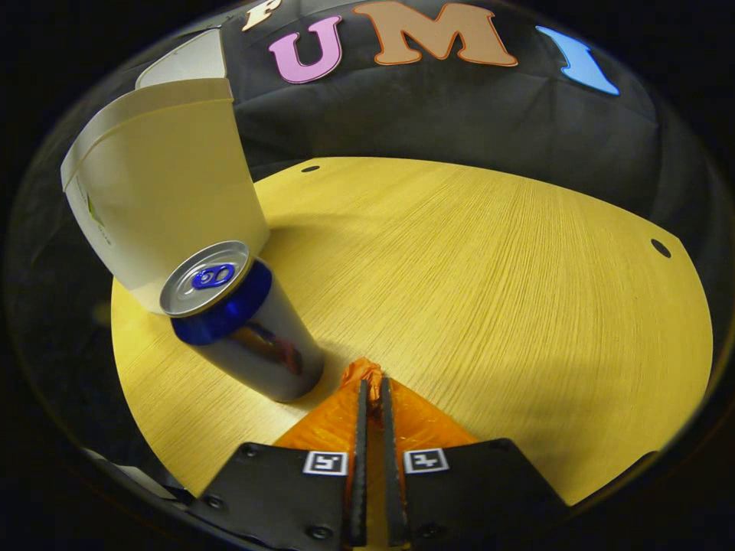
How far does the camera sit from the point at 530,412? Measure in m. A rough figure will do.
I'd say 0.12 m.
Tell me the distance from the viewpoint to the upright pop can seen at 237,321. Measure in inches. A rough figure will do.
4 in from the camera.
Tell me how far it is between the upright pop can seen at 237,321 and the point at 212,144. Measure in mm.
It's about 234 mm.
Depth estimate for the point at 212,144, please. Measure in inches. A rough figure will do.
Approximately 8 in.
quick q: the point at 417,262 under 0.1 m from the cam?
No.
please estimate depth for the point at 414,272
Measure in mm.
It's about 248 mm away.
